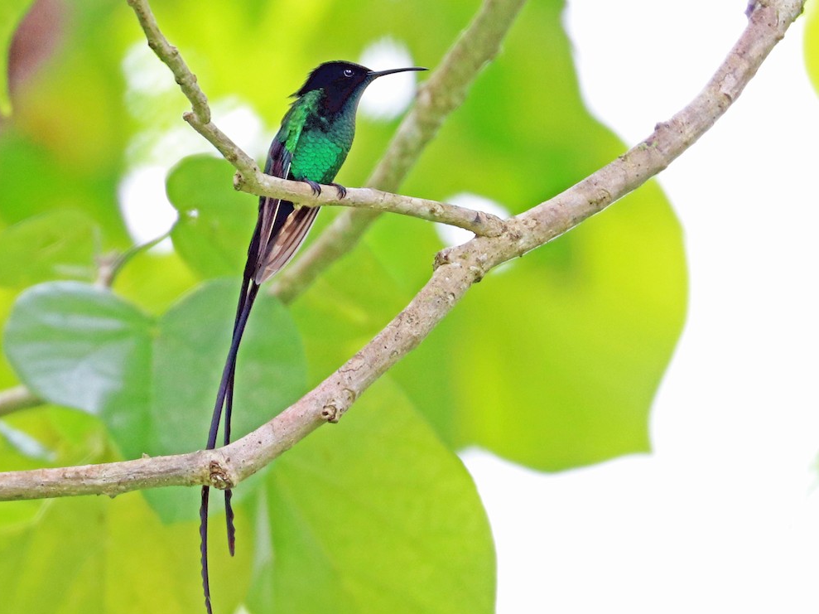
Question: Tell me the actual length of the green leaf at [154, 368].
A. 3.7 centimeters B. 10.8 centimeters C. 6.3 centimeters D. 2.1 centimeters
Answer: B

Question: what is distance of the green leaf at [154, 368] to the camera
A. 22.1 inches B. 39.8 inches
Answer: A

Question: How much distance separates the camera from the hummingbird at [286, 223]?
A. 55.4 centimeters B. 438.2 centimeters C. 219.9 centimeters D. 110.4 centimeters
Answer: A

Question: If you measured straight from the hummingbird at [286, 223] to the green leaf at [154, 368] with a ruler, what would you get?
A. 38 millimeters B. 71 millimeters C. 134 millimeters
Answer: B

